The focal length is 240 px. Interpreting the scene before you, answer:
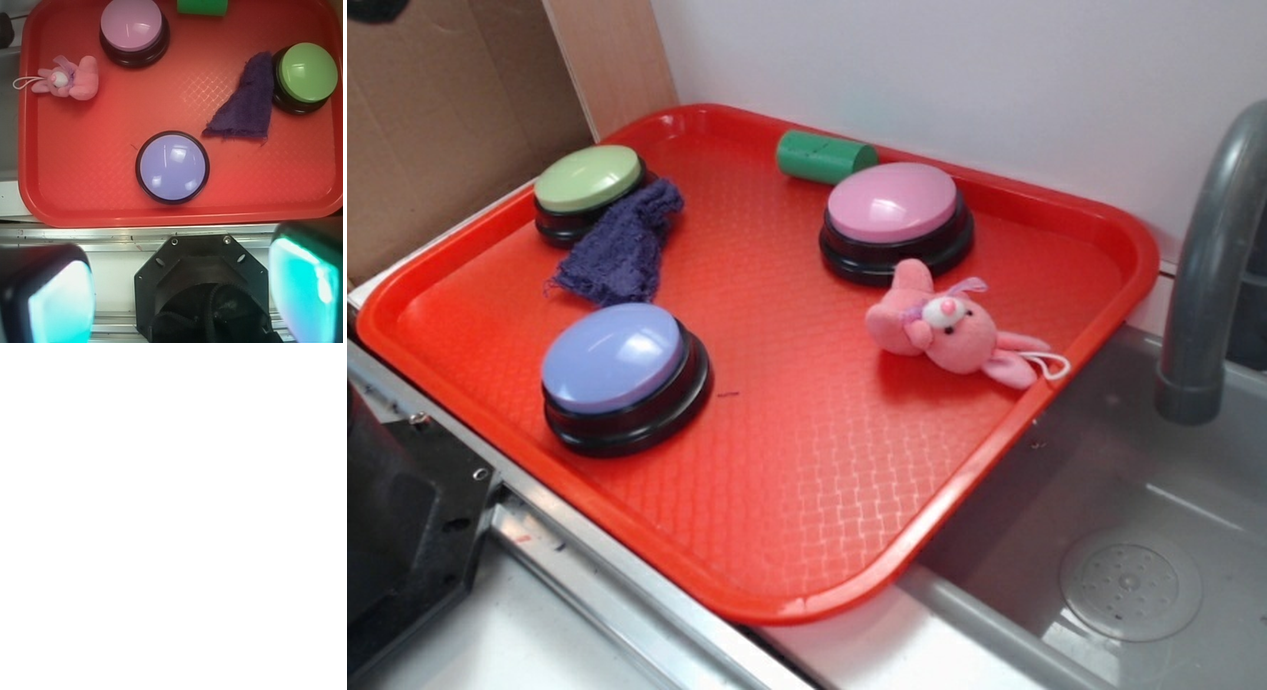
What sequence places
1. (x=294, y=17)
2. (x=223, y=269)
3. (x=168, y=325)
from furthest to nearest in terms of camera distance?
(x=294, y=17)
(x=223, y=269)
(x=168, y=325)

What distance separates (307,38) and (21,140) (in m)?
0.401

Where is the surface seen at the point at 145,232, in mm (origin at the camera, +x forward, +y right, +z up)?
(291, -32, -75)

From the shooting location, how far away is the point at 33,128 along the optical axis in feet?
0.981

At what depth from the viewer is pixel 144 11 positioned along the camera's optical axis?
0.275 meters

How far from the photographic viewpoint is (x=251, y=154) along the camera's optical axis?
29.6 cm

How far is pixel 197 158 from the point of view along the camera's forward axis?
0.267m

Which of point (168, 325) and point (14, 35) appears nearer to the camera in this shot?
point (168, 325)

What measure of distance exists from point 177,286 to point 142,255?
0.083 metres

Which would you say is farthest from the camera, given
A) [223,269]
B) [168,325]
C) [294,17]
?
[294,17]

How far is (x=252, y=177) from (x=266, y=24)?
0.209 m

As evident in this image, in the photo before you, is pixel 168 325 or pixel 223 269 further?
pixel 223 269

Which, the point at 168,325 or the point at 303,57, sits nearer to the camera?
the point at 168,325

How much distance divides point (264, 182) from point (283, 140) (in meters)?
0.061

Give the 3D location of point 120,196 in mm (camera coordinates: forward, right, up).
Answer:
(296, -64, -32)

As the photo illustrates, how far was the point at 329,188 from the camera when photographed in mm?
292

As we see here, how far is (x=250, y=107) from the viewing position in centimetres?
28.2

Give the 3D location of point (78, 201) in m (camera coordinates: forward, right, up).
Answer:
(0.297, -0.117, -0.038)

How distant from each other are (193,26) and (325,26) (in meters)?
0.185

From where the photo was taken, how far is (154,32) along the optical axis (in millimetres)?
276

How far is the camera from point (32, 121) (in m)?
0.298

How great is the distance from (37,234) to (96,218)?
0.266 ft

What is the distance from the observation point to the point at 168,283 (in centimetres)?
24.1
